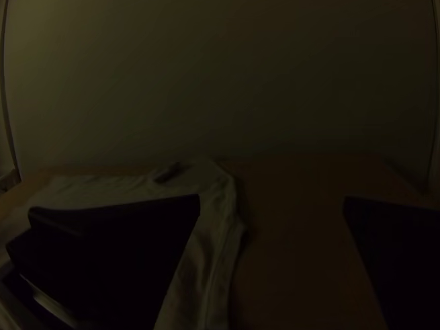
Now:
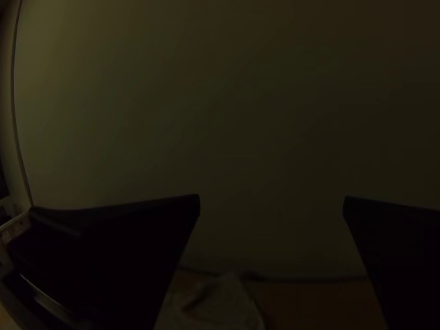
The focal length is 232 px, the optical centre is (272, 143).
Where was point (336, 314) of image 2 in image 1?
[303, 171]
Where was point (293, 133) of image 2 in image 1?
[249, 21]
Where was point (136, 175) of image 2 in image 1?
[121, 78]
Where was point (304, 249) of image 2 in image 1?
[267, 125]
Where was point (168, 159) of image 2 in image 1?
[151, 55]
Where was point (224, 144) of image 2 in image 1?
[197, 34]
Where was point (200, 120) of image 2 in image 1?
[179, 20]
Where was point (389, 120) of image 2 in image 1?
[324, 10]
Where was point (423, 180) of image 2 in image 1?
[364, 60]
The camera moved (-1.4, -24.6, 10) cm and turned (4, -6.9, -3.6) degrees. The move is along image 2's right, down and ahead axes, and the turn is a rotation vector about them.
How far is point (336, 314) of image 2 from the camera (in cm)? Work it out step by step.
Match in image 1: (303, 171)
Lens distortion: too large to triangulate
Estimated depth: about 35.6 cm
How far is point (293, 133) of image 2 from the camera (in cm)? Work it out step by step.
Match in image 1: (249, 21)
Lens distortion: too large to triangulate
Estimated depth: about 43.1 cm
